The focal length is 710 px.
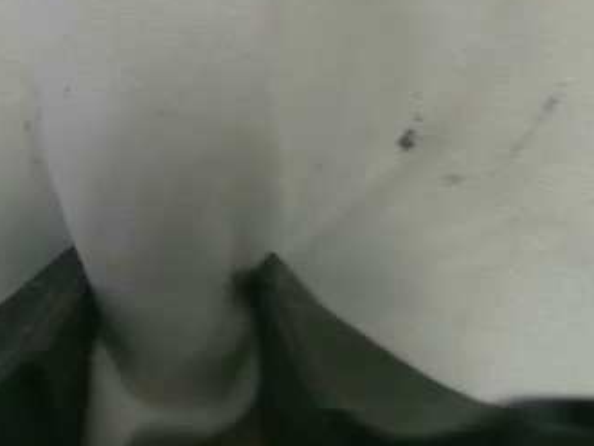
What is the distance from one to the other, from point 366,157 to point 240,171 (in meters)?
0.03

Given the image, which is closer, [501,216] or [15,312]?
[15,312]

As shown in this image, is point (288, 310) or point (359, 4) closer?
point (288, 310)

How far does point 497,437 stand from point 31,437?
6.7 centimetres

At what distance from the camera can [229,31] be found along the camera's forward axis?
136 millimetres

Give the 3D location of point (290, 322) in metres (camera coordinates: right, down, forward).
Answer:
(-0.001, 0.014, 0.103)

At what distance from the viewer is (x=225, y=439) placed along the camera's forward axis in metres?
0.13

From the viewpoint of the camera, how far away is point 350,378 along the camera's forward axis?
8.3 cm

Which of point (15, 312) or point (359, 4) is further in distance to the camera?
point (359, 4)

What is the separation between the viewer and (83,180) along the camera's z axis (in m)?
0.13

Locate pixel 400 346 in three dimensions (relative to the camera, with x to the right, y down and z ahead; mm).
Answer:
(20, 25, 148)

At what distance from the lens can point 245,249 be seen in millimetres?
137

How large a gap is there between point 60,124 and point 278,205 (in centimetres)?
4.6

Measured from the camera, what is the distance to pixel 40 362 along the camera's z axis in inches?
3.50

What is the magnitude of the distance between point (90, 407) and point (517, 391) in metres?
0.09

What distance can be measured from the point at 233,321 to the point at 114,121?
0.04m

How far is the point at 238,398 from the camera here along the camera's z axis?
13.2cm

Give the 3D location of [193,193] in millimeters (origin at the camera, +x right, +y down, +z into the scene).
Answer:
(-20, -6, 133)

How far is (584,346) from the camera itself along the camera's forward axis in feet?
0.51

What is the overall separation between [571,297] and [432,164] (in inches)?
1.59

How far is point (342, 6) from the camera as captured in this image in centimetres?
15.1
